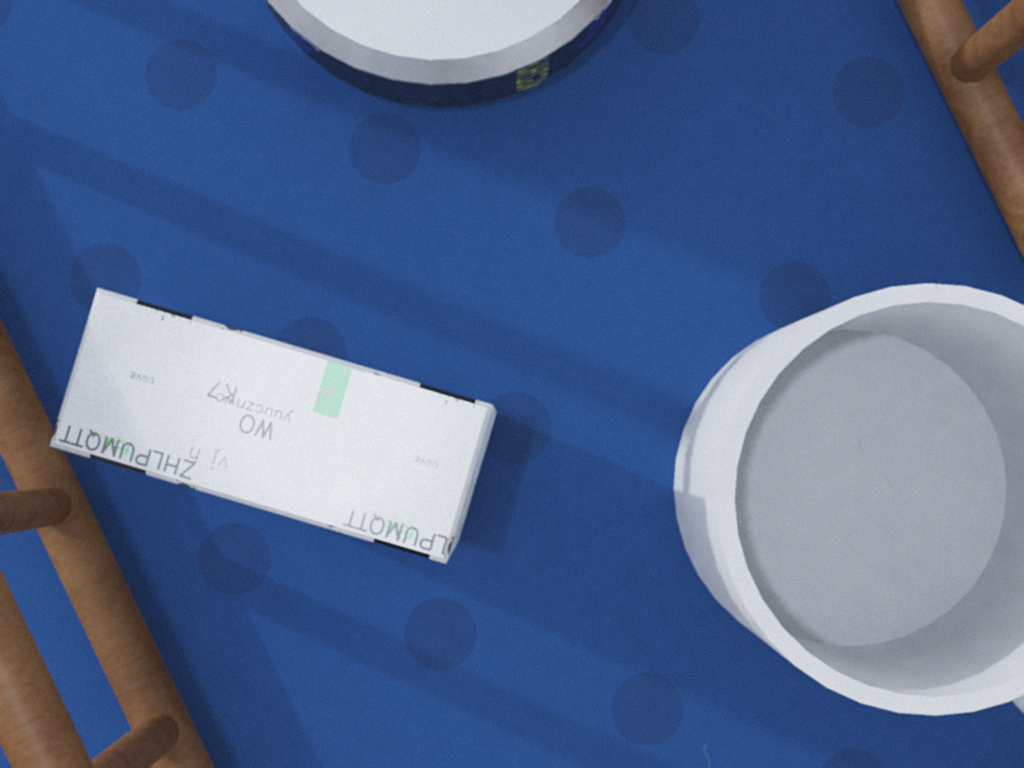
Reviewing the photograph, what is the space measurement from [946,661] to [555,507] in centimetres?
9.0

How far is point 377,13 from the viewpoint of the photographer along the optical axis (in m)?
0.37

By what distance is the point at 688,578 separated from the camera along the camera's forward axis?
0.41 meters

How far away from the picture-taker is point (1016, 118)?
396mm

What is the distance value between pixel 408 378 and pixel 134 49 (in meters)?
0.09

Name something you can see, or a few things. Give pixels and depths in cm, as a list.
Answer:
- box (274, 426): 32.7 cm

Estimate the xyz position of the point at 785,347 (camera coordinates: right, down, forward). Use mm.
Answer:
(46, -6, 323)

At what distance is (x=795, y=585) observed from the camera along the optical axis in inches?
15.81

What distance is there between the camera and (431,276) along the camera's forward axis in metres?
0.41

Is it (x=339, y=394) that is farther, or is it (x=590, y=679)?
(x=590, y=679)

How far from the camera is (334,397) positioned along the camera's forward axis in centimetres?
32.7

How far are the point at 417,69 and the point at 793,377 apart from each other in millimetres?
101

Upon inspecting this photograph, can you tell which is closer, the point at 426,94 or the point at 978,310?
the point at 978,310

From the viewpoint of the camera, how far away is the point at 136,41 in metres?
0.41

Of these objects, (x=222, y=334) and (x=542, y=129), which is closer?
(x=222, y=334)

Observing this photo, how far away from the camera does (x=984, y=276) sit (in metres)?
0.41

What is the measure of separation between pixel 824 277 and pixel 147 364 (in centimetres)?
15.2

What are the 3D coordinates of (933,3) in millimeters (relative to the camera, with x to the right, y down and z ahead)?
(86, -78, 396)
